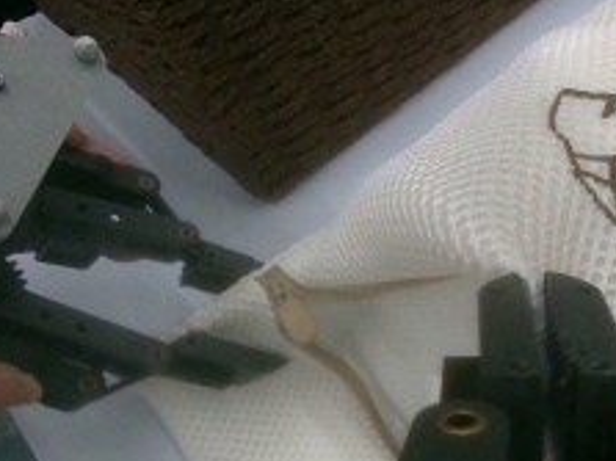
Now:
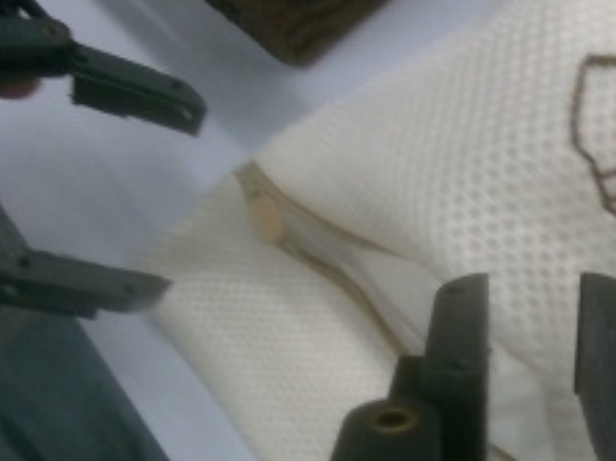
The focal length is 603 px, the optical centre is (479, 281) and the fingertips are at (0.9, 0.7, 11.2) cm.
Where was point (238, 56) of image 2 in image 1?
[213, 191]
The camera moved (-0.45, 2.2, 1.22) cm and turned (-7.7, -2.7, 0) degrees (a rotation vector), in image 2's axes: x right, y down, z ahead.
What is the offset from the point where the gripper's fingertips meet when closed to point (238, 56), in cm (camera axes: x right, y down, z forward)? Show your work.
Same point in image 1: (213, 191)
Lens distortion: small
With the camera's turn undone = (213, 191) rotated by (7.7, 2.7, 0) degrees = (239, 109)
Shift in y = 109 − 56 = 53 px
Pixels from centre = 109 − 281 = -172 px
Depth = (focal length × move down − pixels from centre × move ahead) ÷ shift = (603 × 2.2 − (-172) × 1.22) ÷ 53 = (1326.6 − (-209.84)) ÷ 53 = 1536.44 ÷ 53 = 29.0 cm
Right of the camera = (x − centre x) × depth ÷ focal length = (238 − 479) × 29.0 ÷ 603 = -11.6 cm
Down from the camera = (y − centre y) × depth ÷ focal length = (56 − 281) × 29.0 ÷ 603 = -10.8 cm
From the fingertips = (right, down, depth) − fingertips = (-11.6, -10.8, 29.0) − (0.9, 0.7, 11.2) = (-12.5, -11.5, 17.8) cm
Between the fingers? no
